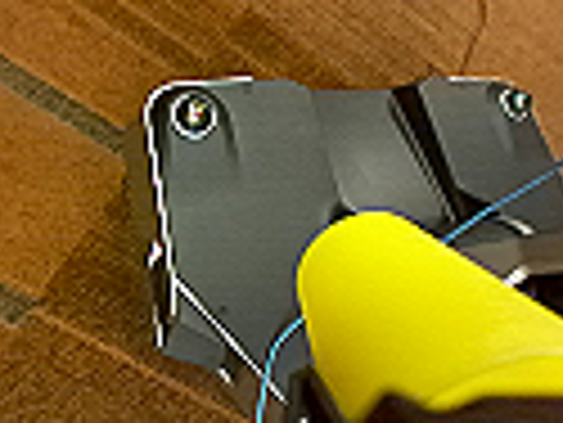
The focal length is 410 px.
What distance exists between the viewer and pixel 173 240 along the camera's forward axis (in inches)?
17.32

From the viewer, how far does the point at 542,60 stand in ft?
3.987

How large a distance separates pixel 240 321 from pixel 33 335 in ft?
1.285

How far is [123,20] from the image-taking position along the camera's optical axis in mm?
766

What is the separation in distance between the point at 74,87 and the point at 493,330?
77.6cm

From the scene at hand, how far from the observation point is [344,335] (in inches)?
5.32

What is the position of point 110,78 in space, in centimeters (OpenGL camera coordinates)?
(-31.5, 24.5, -73.4)

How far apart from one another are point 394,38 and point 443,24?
177 mm

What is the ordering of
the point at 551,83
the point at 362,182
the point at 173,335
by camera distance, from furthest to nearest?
the point at 551,83 → the point at 362,182 → the point at 173,335

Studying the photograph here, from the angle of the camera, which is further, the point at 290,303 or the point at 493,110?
the point at 493,110

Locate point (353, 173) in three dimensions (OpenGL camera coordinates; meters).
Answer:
(0.100, 0.054, -0.580)

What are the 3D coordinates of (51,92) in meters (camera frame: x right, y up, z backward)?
(-0.402, 0.209, -0.691)

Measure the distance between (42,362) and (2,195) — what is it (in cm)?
27.2

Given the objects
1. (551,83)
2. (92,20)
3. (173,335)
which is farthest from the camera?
(551,83)

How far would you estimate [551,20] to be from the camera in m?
1.266

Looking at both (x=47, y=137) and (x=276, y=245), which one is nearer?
(x=276, y=245)

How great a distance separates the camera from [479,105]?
666mm

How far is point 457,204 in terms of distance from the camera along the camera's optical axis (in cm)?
60.2

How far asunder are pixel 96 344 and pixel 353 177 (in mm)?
478

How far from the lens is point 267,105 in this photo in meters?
0.527

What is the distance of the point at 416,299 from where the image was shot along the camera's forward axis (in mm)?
127

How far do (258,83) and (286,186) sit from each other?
144 mm

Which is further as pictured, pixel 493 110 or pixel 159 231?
pixel 493 110
